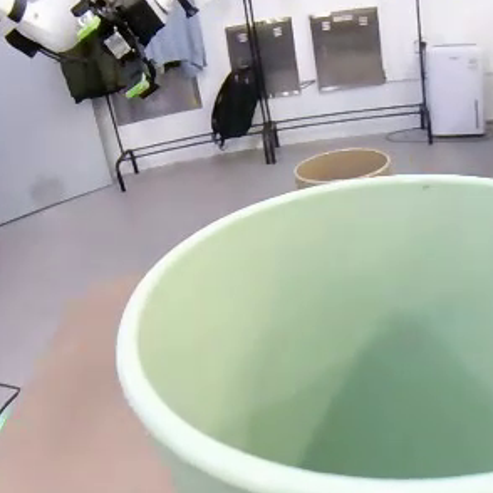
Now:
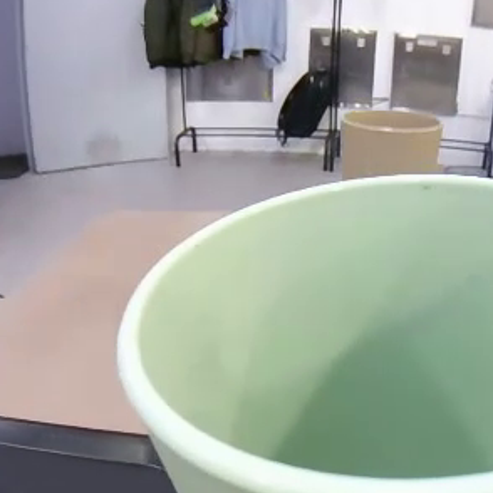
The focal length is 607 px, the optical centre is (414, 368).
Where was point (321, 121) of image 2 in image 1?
[254, 116]
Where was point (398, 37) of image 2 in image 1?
[313, 19]
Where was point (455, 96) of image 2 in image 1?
[380, 64]
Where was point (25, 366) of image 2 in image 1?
[60, 466]
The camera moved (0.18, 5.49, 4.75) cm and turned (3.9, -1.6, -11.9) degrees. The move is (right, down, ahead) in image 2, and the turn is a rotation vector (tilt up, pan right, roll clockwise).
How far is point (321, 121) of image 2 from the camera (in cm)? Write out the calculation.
Same point in image 1: (254, 116)
Lens distortion: too large to triangulate
Estimated depth: about 364.2 cm
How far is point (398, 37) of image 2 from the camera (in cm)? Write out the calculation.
Same point in image 1: (313, 19)
Lens distortion: too large to triangulate
Estimated depth: about 336.0 cm
